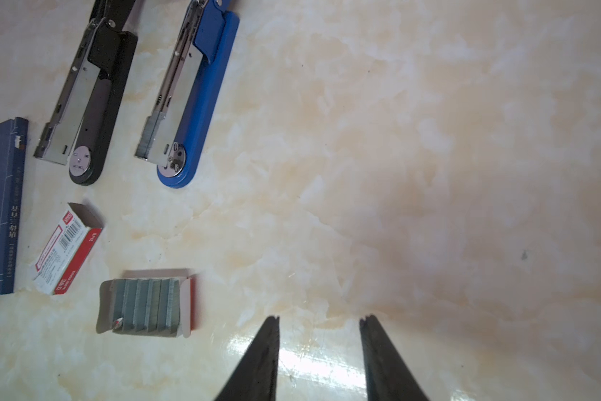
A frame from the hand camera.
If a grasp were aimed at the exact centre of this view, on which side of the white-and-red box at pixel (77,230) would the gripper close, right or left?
Right.
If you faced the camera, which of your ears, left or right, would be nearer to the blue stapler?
Right.
